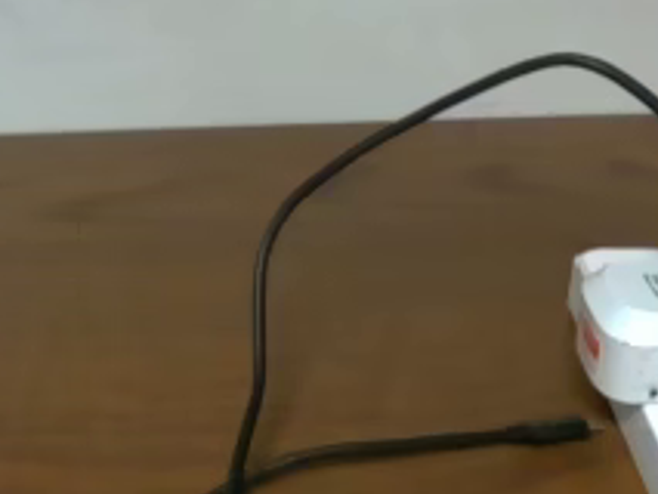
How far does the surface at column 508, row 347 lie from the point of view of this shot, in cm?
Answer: 40.6 centimetres
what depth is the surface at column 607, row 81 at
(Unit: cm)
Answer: 60.5 centimetres
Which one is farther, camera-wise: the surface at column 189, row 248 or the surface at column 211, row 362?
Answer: The surface at column 189, row 248
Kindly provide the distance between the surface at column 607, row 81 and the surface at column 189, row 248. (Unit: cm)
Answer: 28.1 centimetres
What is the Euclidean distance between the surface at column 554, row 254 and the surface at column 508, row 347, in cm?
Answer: 7.8 centimetres
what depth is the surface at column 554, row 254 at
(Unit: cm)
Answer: 46.6 centimetres
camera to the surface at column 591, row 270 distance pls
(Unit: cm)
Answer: 37.9 centimetres
